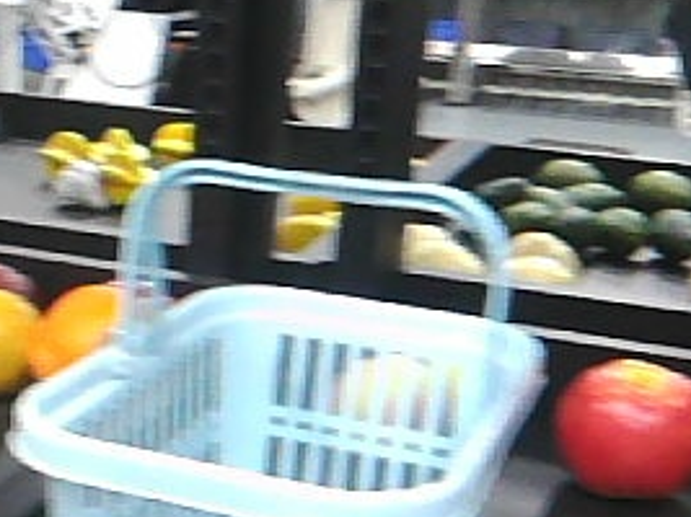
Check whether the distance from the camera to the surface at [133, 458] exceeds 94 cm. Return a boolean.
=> False
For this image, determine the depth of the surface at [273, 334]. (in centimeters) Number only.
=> 74.6
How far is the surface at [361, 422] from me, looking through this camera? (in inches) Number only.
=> 29.2
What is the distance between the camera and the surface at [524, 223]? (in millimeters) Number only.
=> 1479
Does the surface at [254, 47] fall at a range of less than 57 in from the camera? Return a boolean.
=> True
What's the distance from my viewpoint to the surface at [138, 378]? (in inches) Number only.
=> 24.7
